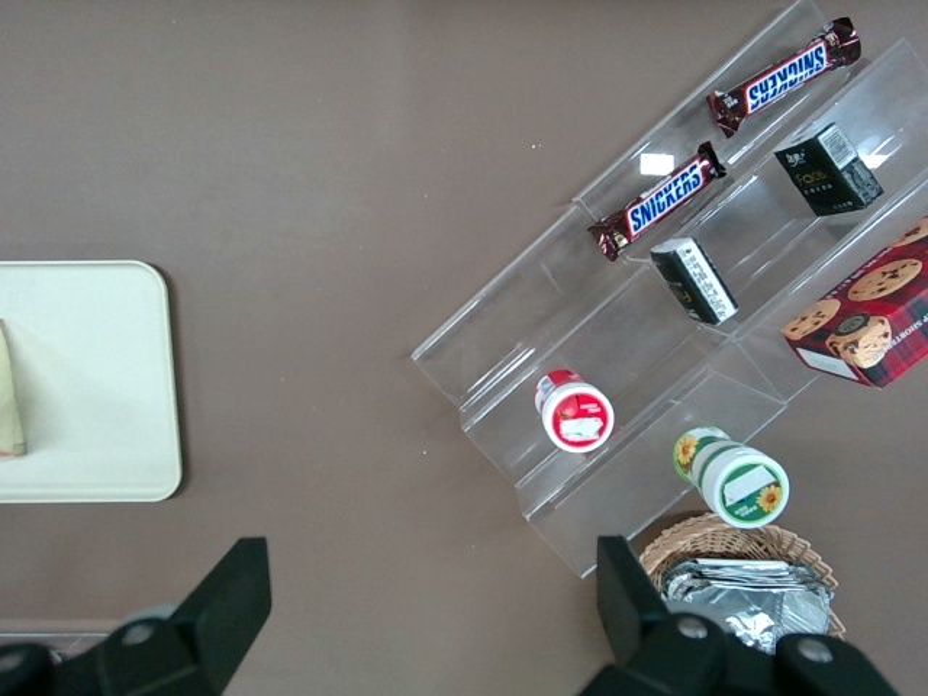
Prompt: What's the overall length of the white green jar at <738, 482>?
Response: close to 91 millimeters

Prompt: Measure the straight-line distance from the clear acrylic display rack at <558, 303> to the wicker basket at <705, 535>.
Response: Just about 296 millimeters.

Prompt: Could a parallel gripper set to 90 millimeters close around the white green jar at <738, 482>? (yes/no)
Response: yes

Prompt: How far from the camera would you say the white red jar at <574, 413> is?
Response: Roughly 410 millimeters from the viewpoint.

